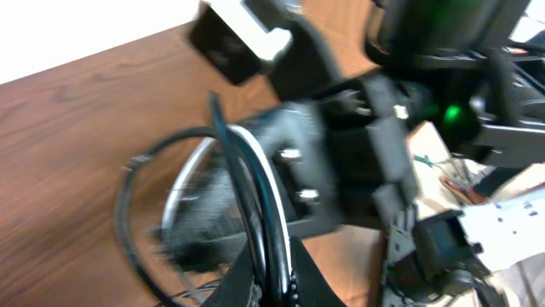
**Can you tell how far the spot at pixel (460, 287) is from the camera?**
Relative to the camera, the spot at pixel (460, 287) sits at a depth of 0.330m.

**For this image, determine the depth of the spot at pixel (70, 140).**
Looking through the camera, the spot at pixel (70, 140) is about 0.452m away.

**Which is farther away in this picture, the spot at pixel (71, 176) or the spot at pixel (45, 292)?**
Of the spot at pixel (71, 176) and the spot at pixel (45, 292), the one with the larger depth is the spot at pixel (71, 176).

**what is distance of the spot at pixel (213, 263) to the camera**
In this image, the depth of the spot at pixel (213, 263) is roughly 0.112m.

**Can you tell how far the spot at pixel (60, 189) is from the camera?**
In this image, the depth of the spot at pixel (60, 189) is roughly 0.391m.

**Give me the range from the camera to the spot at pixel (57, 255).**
The spot at pixel (57, 255) sits 0.334m from the camera.

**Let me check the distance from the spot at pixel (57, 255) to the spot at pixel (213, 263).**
The distance of the spot at pixel (57, 255) from the spot at pixel (213, 263) is about 0.336m.

